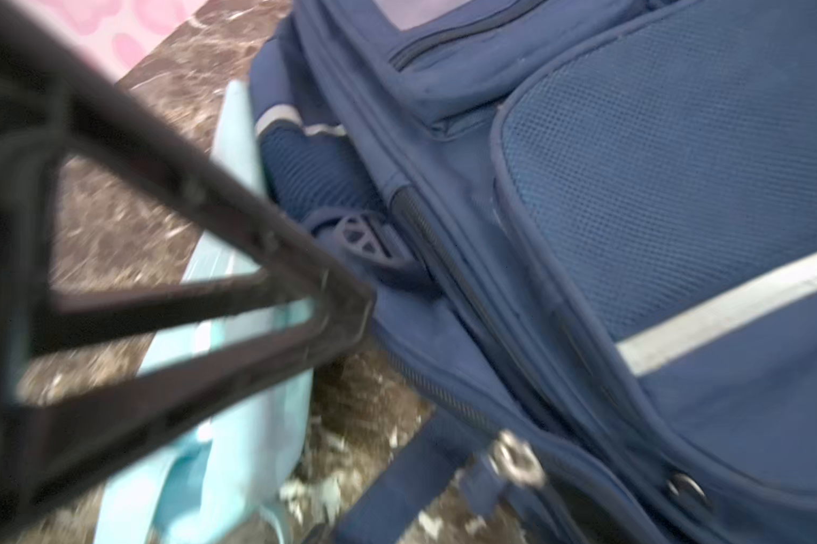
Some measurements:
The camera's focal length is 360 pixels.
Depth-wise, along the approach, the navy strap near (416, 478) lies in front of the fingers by 2.0 inches.
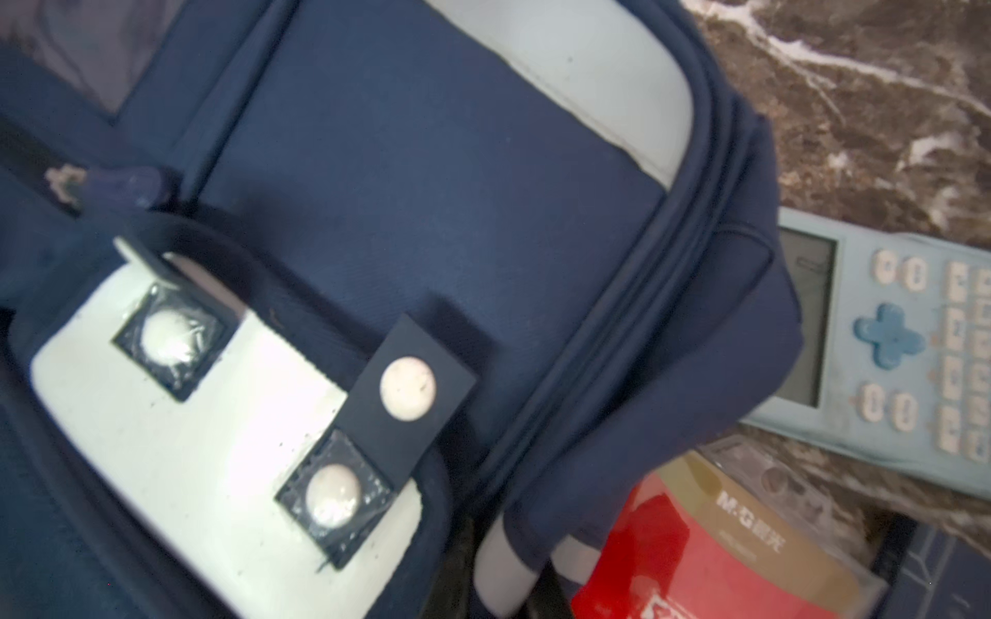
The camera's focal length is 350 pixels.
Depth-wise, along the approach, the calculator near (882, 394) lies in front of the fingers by 1.5 inches.
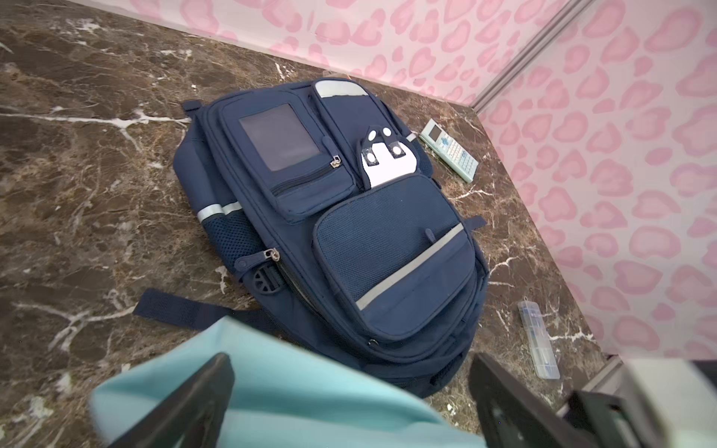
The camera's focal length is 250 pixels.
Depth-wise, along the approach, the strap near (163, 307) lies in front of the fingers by 5.0 inches.
